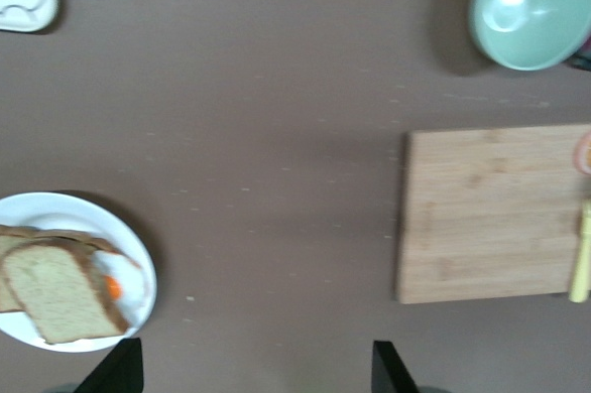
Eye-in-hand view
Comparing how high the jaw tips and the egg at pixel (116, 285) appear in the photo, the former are lower.
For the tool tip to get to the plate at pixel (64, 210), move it 24.6 cm left, 2.4 cm up and 29.4 cm forward.
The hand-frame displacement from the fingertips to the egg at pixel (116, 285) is 19.4 cm left, 7.0 cm down and 30.4 cm forward.
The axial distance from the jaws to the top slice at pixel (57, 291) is 28.3 cm.
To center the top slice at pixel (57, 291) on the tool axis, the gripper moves 25.3 cm left and 7.1 cm down.
